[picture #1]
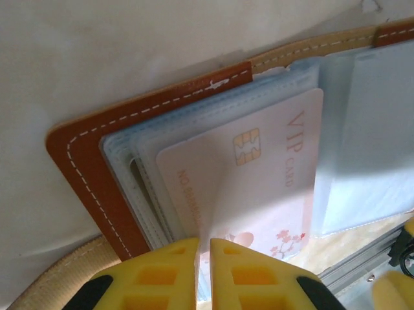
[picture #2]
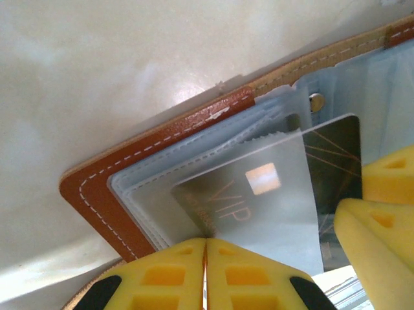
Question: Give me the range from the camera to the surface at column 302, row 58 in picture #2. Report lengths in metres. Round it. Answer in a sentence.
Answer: I'd say 0.07 meters.

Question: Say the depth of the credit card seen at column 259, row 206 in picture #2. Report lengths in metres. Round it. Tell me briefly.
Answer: Maybe 0.09 meters.

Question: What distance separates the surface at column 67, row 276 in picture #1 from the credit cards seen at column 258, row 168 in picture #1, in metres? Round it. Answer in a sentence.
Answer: It comes to 0.07 meters.

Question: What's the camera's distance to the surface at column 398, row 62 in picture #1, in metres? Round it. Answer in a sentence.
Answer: That's 0.09 meters.

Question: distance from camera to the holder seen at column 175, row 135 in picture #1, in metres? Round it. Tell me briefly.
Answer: Somewhere near 0.07 meters.

